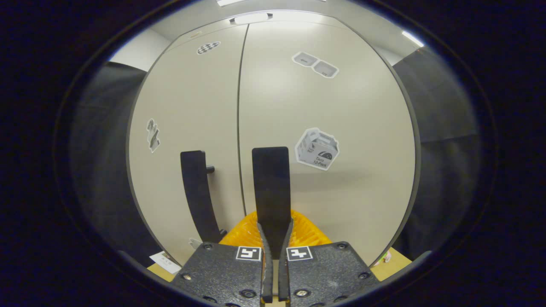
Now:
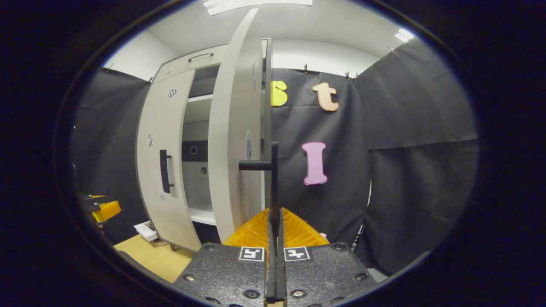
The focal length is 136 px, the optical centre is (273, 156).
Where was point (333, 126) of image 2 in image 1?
hidden
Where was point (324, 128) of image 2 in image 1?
hidden
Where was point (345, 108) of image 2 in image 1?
hidden
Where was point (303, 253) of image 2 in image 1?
on the gripper
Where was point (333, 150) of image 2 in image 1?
hidden
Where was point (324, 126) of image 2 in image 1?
hidden
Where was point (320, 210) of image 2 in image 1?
hidden
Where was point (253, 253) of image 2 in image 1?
on the gripper
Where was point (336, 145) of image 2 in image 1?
hidden
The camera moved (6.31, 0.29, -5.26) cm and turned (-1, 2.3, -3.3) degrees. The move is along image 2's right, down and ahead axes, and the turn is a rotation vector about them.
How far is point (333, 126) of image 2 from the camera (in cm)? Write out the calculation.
Match in image 1: hidden, so can't triangulate
Depth by eye ≈ 81.2 cm
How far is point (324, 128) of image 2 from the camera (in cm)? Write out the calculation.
Match in image 1: hidden, so can't triangulate
Depth by eye ≈ 82.5 cm
